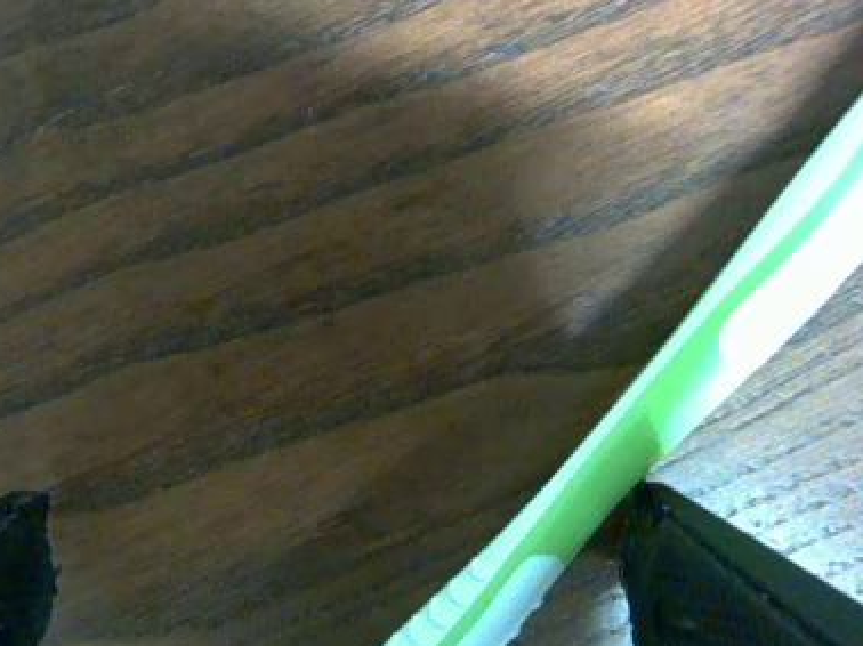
Left or right: which way must the jaws travel to line up with the toothbrush? Answer: right
gripper cam: up or down to line up with the toothbrush? Answer: up
What is the depth gap between the gripper fingertips and the toothbrush, along the approach direction only? Answer: approx. 0.014 m
